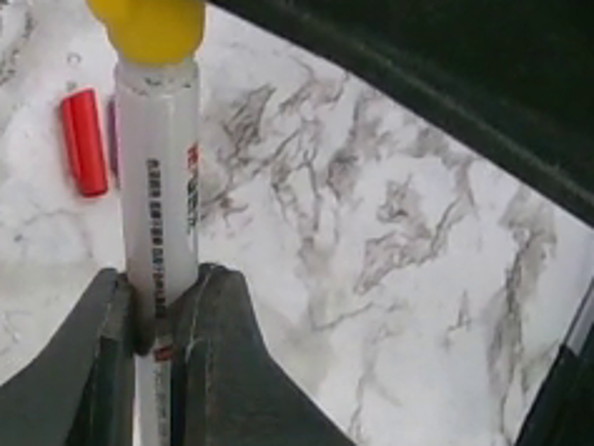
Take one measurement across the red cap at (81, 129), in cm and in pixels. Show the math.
Real size ≈ 4.0 cm
Opposite edges: (76, 92), (91, 197)
Apparent size = √((91 − 76)² + (197 − 92)²) = 106 px
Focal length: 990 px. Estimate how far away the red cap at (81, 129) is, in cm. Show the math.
Distance = focal length × real size ÷ apparent size = 990 × 4.0 ÷ 106 = 37.4 cm
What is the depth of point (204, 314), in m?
0.123
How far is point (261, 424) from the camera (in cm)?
8.8
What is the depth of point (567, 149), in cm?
11.5
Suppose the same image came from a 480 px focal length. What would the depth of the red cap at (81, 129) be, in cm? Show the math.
Distance = focal length × real size ÷ apparent size = 480 × 4.0 ÷ 106 = 18.1 cm
